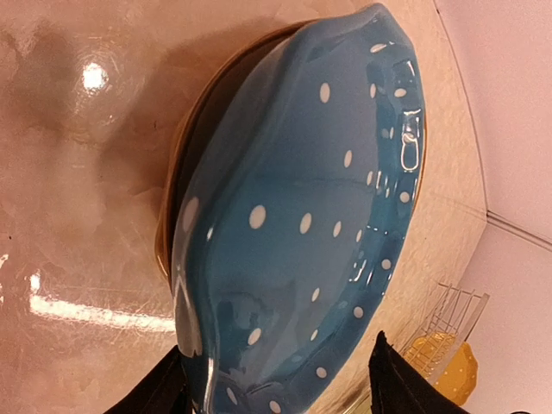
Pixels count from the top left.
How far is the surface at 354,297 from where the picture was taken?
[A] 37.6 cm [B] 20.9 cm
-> B
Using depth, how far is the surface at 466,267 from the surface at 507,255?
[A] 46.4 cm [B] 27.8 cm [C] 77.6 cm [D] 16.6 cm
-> D
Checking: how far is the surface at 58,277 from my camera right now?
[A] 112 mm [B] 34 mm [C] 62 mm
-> A
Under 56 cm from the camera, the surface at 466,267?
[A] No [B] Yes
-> A
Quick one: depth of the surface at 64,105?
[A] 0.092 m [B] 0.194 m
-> A
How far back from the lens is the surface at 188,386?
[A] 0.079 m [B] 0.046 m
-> A
